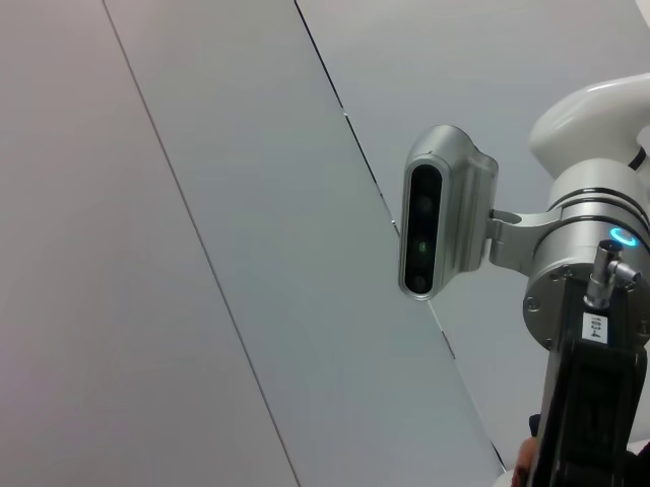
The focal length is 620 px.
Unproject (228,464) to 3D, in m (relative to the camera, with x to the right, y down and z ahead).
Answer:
(-0.079, 0.192, 0.548)

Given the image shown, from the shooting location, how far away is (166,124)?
2.089ft

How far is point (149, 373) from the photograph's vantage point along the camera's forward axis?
20.37 inches

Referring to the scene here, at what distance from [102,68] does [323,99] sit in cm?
40.3

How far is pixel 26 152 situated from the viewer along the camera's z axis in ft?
1.640

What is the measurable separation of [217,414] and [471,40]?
0.606 metres

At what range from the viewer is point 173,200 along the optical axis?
1.994ft

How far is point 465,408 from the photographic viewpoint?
37.37 inches

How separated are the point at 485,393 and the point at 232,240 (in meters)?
0.517

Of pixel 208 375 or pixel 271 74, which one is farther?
pixel 271 74

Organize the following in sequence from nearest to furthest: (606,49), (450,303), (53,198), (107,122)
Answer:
1. (53,198)
2. (107,122)
3. (606,49)
4. (450,303)

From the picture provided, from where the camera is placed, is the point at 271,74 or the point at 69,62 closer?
the point at 69,62

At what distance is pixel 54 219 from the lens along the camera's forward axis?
498 millimetres

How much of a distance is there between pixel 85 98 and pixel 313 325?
34.0 cm

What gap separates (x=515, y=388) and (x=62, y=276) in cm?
69.3

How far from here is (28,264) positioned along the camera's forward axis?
0.469m

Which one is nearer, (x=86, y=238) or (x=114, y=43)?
(x=86, y=238)

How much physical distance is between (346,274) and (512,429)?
375 millimetres

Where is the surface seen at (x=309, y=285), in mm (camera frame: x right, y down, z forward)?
(-11, 47, 739)

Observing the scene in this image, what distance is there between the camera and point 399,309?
2.938ft

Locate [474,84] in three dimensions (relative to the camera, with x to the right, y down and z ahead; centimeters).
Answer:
(21.8, -22.6, 86.7)

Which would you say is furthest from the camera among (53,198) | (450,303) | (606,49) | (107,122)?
(450,303)

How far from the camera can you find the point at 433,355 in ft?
3.039
